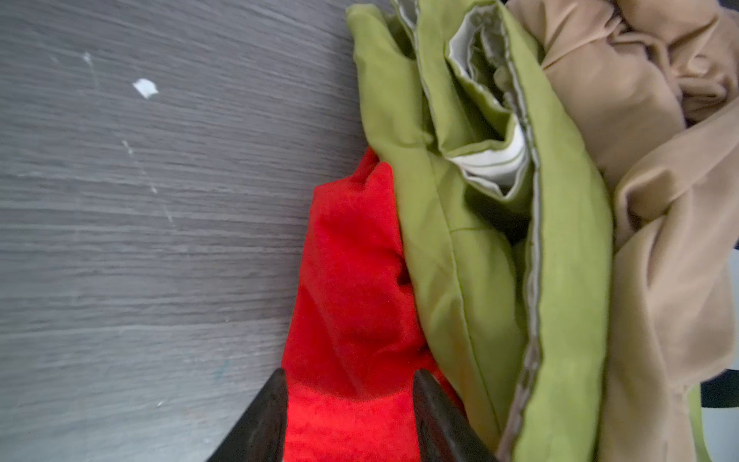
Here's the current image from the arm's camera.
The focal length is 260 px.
Operator: What is the distance between the camera and the point at (474, 182)? Use a full sentence.
Robot: The point at (474, 182) has a depth from the camera of 9.1 centimetres.
Operator: From where the camera sits, does the point at (485, 300) lie nearer than the point at (191, 334)?
Robot: Yes
Operator: Depth estimate for the point at (434, 236), please. Use a full sentence.
Robot: The estimated depth of the point at (434, 236) from the camera is 9.3 centimetres.
Operator: How far does the point at (641, 89) lie from the point of view of this shot? Use a full sentence.
Robot: The estimated depth of the point at (641, 89) from the camera is 14.4 centimetres.
Operator: Is the point at (462, 241) less than 20 centimetres out from the lens?
Robot: Yes
Operator: What's the camera's distance to the point at (102, 219)? Use a full sentence.
Robot: The distance between the lens and the point at (102, 219) is 10.1 centimetres.
Operator: How far apart, point to point, are the point at (474, 182) and the point at (102, 219)? Use a full sentence.
Robot: Between the point at (474, 182) and the point at (102, 219), the distance is 14.1 centimetres.
Operator: Quick check: how far is the point at (485, 300) from the point at (191, 334)? Use a full sentence.
Robot: The 3D distance between the point at (485, 300) and the point at (191, 334) comes to 12.0 centimetres.
